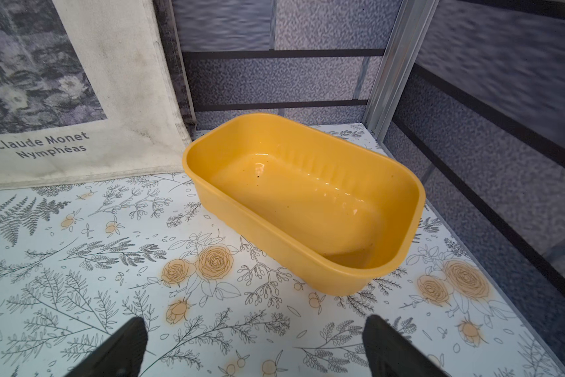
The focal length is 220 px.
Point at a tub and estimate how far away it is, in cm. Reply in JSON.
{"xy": [275, 252], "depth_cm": 22.2}
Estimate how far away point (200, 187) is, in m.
0.234
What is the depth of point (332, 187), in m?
0.311
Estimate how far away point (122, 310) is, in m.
0.207
